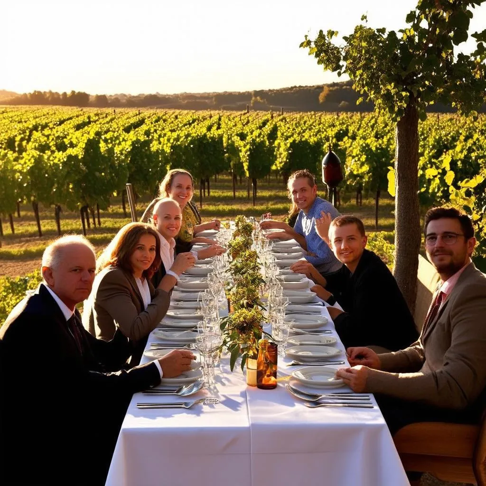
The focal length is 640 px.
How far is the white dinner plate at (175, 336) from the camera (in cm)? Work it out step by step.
Edges: (153, 335), (197, 336)
True size across the line of sight ≈ 23.2 cm
Size in pixels = sqrt((197 - 153)^2 + (336 - 335)^2) = 44 px
Distance from the camera = focal length * true size / size in pixels = 640 * 23.2 / 44 = 337.5 cm
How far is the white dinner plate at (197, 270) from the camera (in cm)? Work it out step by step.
Edges: (186, 270), (212, 270)
True size across the line of sight ≈ 21.2 cm
Size in pixels = 212 - 186 = 26 px
Distance from the camera = focal length * true size / size in pixels = 640 * 21.2 / 26 = 521.8 cm
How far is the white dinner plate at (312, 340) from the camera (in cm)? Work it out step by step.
Edges: (287, 339), (337, 340)
True size across the line of sight ≈ 25.2 cm
Size in pixels = sqrt((337 - 287)^2 + (340 - 339)^2) = 50 px
Distance from the camera = focal length * true size / size in pixels = 640 * 25.2 / 50 = 322.6 cm
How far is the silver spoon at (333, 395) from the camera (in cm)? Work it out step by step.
Edges: (287, 389), (369, 400)
True size across the line of sight ≈ 33.7 cm
Size in pixels = sqrt((369 - 287)^2 + (400 - 389)^2) = 83 px
Distance from the camera = focal length * true size / size in pixels = 640 * 33.7 / 83 = 259.9 cm
